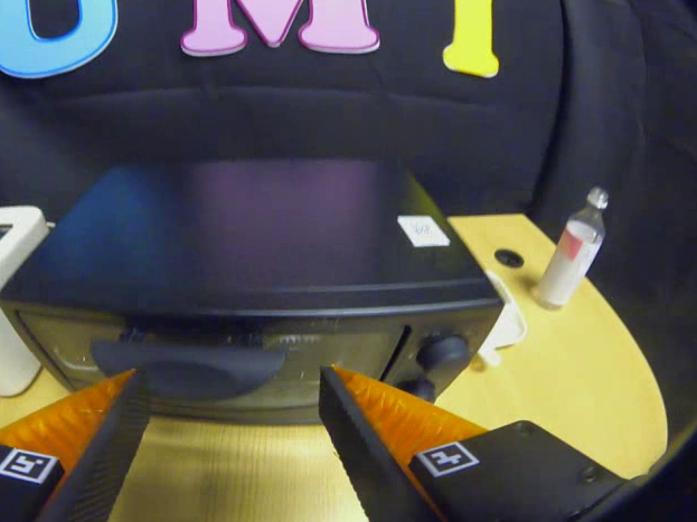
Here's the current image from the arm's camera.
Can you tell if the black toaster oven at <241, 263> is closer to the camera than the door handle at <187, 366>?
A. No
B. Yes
A. No
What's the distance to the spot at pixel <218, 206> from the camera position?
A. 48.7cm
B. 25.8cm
B. 25.8cm
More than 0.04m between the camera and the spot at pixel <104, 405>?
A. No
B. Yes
B. Yes
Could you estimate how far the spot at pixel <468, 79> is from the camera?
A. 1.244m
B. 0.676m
B. 0.676m
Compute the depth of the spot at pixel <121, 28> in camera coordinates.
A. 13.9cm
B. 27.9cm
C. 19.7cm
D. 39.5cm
D. 39.5cm
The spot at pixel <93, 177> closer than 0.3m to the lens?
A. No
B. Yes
A. No
